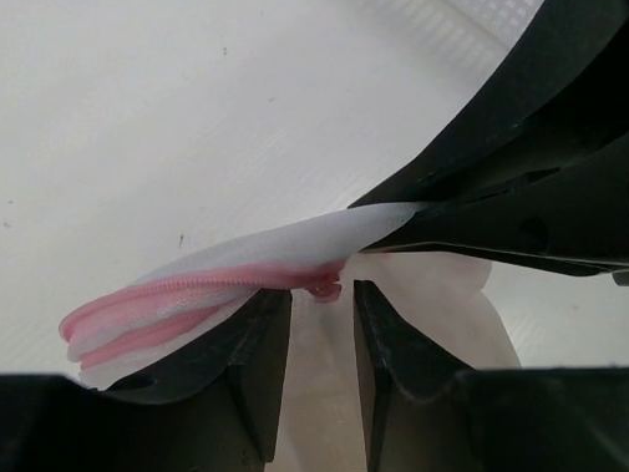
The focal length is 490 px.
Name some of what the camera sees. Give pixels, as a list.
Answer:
- bra [436, 302]

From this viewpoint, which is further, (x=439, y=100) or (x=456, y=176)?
(x=439, y=100)

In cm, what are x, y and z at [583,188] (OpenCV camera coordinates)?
(4.9, -0.9, 8.6)

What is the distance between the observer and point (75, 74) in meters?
0.325

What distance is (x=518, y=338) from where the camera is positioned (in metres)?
0.320

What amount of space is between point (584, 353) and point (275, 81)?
287 millimetres

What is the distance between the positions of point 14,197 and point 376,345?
0.283m

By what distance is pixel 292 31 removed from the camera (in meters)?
0.362

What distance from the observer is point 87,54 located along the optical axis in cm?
33.1

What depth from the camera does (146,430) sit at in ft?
0.158

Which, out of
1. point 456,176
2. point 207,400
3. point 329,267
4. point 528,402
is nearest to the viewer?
point 528,402

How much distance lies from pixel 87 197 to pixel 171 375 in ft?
0.847

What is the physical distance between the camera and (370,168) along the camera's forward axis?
1.111 feet

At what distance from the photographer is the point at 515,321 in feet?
1.059

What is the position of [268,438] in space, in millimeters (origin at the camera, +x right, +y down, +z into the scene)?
(-10, 45, 108)

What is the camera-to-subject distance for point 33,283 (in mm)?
284

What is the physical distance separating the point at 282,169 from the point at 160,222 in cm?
8.5

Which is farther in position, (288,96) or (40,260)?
(288,96)
